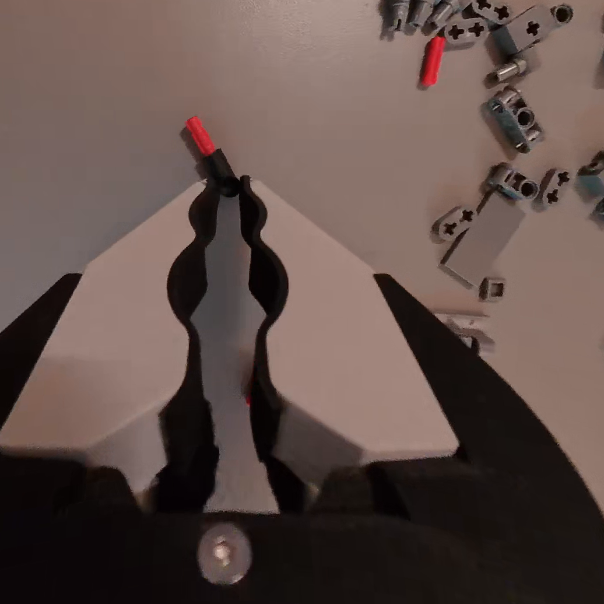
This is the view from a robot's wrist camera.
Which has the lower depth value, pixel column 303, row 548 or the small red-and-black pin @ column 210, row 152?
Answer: pixel column 303, row 548
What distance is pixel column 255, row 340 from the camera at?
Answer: 17.0 cm
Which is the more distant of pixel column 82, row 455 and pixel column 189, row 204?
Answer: pixel column 189, row 204
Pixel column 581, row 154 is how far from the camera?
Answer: 18.3 cm
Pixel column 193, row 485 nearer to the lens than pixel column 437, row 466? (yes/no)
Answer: no
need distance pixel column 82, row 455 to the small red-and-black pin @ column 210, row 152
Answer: 10.5 cm
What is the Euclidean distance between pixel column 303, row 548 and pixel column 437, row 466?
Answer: 2.3 cm
